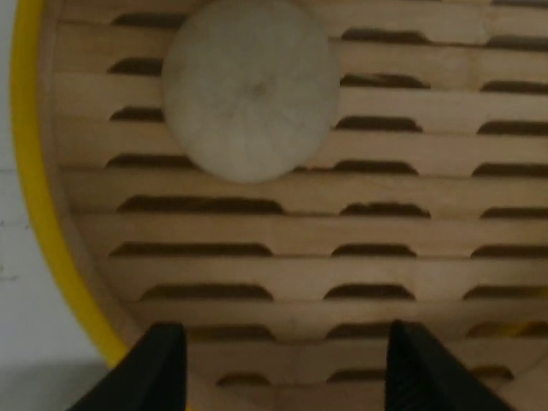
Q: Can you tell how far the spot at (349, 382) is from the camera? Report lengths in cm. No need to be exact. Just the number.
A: 22
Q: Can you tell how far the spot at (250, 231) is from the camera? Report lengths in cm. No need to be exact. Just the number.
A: 21
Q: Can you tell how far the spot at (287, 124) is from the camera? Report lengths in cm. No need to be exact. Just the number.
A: 21
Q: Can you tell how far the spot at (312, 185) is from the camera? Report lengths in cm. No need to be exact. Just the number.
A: 22
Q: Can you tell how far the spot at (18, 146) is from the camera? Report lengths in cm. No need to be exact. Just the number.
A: 18
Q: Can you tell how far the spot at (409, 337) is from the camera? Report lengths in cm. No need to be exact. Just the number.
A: 11
